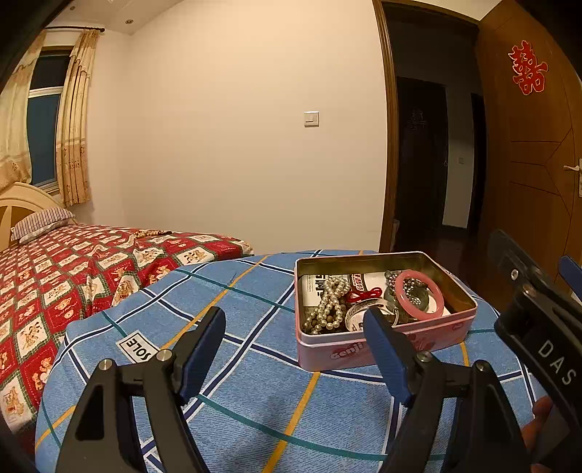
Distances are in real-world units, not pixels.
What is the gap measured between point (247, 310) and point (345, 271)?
15.1 centimetres

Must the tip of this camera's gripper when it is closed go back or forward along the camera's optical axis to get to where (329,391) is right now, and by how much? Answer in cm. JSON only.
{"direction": "forward", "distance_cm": 3.6}

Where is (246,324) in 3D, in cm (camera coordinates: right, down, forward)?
(-5.5, 8.6, 24.9)

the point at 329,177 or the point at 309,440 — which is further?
the point at 329,177

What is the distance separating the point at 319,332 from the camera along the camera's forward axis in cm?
21.5

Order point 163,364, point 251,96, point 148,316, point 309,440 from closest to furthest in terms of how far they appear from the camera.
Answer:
point 163,364, point 309,440, point 148,316, point 251,96

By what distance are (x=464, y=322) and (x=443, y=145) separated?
299.4 cm

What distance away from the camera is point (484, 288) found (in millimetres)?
1088

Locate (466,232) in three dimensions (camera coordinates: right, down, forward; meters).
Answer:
(2.412, -0.259, 2.447)

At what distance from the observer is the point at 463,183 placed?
2.245 meters

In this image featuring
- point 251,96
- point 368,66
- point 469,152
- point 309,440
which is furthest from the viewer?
point 469,152

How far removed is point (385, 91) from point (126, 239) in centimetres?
142.4

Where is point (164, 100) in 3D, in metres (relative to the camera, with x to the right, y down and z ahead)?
(-1.023, -1.195, 1.263)

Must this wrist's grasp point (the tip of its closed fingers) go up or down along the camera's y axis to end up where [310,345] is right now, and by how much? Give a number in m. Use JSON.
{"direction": "down", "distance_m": 0.045}

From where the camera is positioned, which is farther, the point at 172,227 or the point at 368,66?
the point at 172,227

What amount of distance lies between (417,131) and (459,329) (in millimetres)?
2912

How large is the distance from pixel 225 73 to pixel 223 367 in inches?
65.30

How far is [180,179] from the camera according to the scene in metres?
1.492

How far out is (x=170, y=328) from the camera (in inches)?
9.13

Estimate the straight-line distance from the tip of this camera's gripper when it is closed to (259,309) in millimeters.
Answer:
157

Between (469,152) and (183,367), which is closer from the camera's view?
(183,367)

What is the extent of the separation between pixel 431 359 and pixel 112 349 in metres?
0.285

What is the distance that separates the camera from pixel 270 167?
131.4cm

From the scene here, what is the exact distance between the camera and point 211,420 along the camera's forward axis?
0.438 feet

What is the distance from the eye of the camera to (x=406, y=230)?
106.00 inches

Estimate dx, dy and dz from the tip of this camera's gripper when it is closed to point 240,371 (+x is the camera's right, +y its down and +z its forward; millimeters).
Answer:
(-50, 80, 57)

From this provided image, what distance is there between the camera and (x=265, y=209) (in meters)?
1.426
